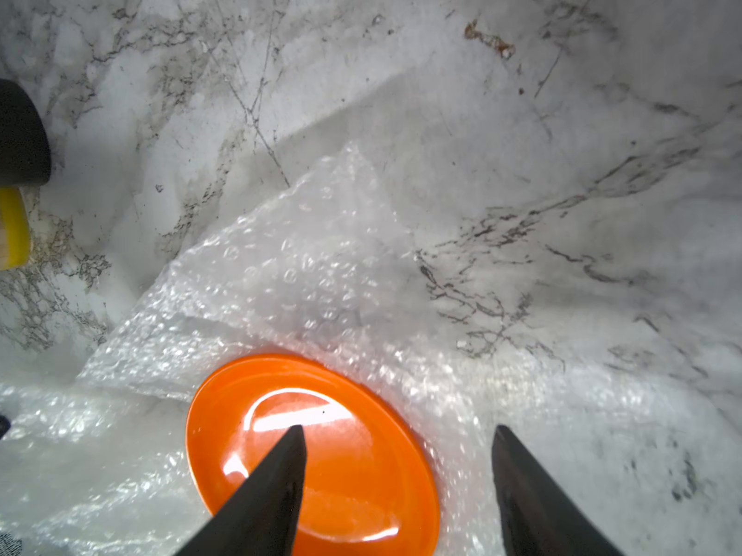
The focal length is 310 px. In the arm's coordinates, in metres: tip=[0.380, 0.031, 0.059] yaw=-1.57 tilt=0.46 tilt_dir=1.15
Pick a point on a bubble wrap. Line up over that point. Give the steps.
Bubble wrap: at (344, 261)
Where the gripper would land: (452, 353)
Gap right in the image ≈ -0.057 m
Gap up in the image ≈ 0.035 m
Image right, in the arm's axes = (cos(yaw), sin(yaw)) = (cos(-1.57), sin(-1.57)) = (0.001, -1.000)
Image up, in the arm's axes = (-sin(yaw), cos(yaw)) = (1.000, 0.001)
Move = gap right * image right + gap up * image up = -0.057 * (0.001, -1.000) + 0.035 * (1.000, 0.001) = (0.035, 0.057) m
Goal = tip + move = (0.380, 0.031) + (0.035, 0.057) = (0.415, 0.088) m
Distance to move = sqrt(0.035^2 + 0.057^2) = 0.067 m
Lined up before moving (within 0.02 m)? 0.067 >= 0.02, so no
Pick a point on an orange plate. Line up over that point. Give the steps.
Orange plate: at (369, 510)
Where the gripper would land: (452, 353)
Gap right in the image ≈ -0.043 m
Gap up in the image ≈ -0.104 m
Image right, in the arm's axes = (cos(yaw), sin(yaw)) = (cos(-1.57), sin(-1.57)) = (0.001, -1.000)
Image up, in the arm's axes = (-sin(yaw), cos(yaw)) = (1.000, 0.001)
Move = gap right * image right + gap up * image up = -0.043 * (0.001, -1.000) + (-0.104) * (1.000, 0.001) = (-0.104, 0.043) m
Goal = tip + move = (0.380, 0.031) + (-0.104, 0.043) = (0.276, 0.074) m
Distance to move = sqrt((-0.104)^2 + 0.043^2) = 0.113 m
Lined up before moving (within 0.02 m)? 0.113 >= 0.02, so no
